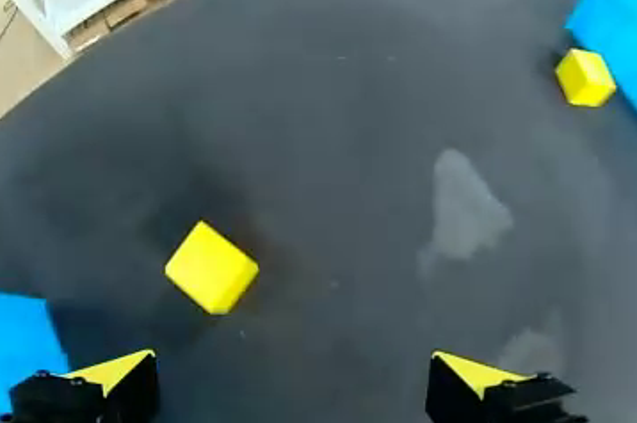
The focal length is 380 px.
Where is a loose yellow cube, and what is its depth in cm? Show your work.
Position in the image: (209, 267)
Endpoints: (190, 297), (231, 244)
Size in the image = √((231 - 190)² + (297 - 244)²) = 67 px
Real size ≈ 3.1 cm
Depth = focal length · real size / size in the image = 380 · 3.1 / 67 = 17.6 cm
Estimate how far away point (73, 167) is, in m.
0.221
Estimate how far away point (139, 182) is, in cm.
21.4
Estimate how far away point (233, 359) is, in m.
0.185
